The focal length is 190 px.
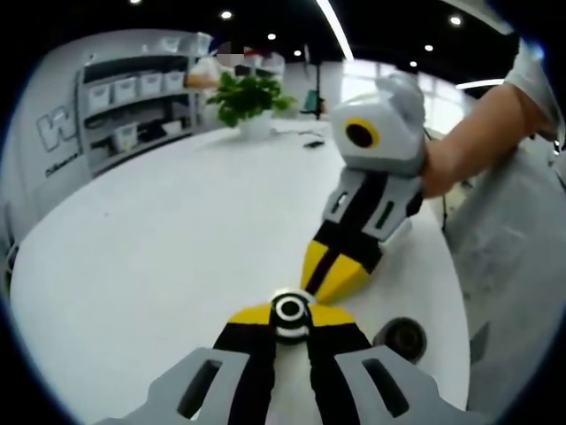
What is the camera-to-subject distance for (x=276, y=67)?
3.264m

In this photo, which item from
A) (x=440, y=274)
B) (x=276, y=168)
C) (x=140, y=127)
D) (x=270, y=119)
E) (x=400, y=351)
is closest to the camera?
(x=400, y=351)

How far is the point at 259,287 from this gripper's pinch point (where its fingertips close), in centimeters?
5.1

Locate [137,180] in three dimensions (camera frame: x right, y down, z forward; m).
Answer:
(-0.439, -0.111, 0.413)

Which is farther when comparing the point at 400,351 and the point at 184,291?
the point at 184,291

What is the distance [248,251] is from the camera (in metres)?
0.195

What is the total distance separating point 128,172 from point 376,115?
2.532 feet

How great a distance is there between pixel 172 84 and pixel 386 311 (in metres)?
2.553

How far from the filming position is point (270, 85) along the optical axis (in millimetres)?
619

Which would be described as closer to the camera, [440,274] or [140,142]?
[440,274]

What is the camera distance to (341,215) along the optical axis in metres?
0.160

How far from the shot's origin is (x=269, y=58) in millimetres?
2999

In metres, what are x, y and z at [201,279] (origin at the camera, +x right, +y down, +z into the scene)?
(-0.083, 0.059, 0.161)

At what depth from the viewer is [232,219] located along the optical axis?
0.246 metres

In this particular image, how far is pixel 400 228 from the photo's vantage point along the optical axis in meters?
0.120

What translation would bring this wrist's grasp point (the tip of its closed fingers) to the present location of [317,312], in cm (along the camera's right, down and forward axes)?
(1.3, -0.7, -2.2)

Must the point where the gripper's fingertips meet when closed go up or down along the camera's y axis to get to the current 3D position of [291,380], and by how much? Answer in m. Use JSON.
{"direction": "down", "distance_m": 0.048}

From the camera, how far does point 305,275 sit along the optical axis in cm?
15.1

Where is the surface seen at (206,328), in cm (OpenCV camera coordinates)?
(-6.4, 8.6, 11.9)

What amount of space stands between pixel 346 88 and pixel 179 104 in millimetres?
3660

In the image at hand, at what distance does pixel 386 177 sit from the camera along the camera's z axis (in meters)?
0.149

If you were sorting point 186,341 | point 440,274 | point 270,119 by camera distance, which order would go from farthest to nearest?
point 270,119 > point 440,274 > point 186,341

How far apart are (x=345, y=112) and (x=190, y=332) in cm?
21.0

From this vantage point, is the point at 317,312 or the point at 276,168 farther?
the point at 276,168

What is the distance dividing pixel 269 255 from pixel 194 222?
4.89 inches

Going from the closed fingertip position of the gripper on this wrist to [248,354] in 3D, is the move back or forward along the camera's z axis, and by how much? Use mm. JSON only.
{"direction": "back", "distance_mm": 59}

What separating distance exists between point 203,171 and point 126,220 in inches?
8.99
